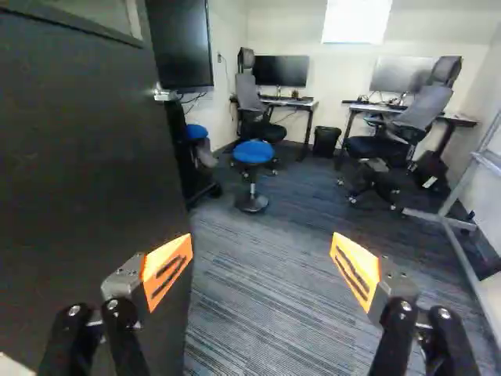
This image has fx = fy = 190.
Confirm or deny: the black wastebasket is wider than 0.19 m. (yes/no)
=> Yes.
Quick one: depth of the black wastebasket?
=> 2.70 m.
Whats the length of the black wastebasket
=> 0.42 m.
